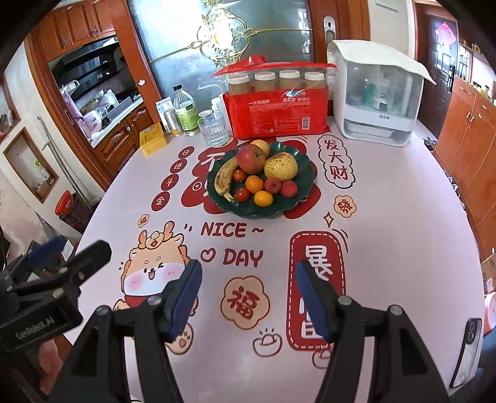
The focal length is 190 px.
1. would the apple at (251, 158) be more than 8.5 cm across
No.
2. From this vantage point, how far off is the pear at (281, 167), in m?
About 0.355 m.
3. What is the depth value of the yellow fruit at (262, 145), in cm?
About 42.1 cm.
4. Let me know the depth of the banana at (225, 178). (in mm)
About 391 mm.
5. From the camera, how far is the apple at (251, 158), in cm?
About 37.7 cm.
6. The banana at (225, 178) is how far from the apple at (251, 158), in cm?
About 6.9 cm.
